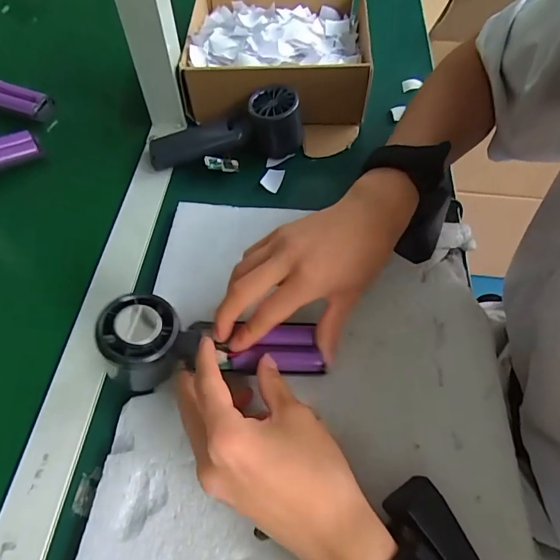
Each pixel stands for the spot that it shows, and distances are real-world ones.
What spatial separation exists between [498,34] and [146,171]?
35.0cm

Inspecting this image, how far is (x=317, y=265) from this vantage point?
27.9 centimetres

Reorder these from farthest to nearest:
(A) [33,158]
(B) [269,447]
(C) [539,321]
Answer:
(A) [33,158] > (C) [539,321] > (B) [269,447]

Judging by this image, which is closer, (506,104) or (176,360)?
(176,360)

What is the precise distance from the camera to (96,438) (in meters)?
0.300

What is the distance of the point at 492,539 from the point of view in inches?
10.53

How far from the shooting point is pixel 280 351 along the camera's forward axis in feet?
1.010

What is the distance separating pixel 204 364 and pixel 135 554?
125 millimetres

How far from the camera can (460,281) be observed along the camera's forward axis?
1.213 ft

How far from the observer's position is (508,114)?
362 mm

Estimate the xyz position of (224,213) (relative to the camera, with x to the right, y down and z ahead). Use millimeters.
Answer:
(-55, -66, 407)

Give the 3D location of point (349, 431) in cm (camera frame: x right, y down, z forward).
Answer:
(5.1, 11.1, 30.8)

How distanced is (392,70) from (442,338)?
1.219 metres

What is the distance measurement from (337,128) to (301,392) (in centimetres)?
30.9

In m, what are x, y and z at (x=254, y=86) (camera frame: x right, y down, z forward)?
(-0.027, -0.207, 0.439)

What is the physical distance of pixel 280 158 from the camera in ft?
1.465

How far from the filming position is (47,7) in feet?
2.992

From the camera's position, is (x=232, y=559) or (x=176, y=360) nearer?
(x=232, y=559)

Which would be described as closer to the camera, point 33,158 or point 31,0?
point 33,158

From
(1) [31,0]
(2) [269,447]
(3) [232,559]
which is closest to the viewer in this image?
(2) [269,447]

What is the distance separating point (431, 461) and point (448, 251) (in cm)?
18.6

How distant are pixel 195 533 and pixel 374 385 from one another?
161 mm

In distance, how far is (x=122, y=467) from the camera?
28.6cm
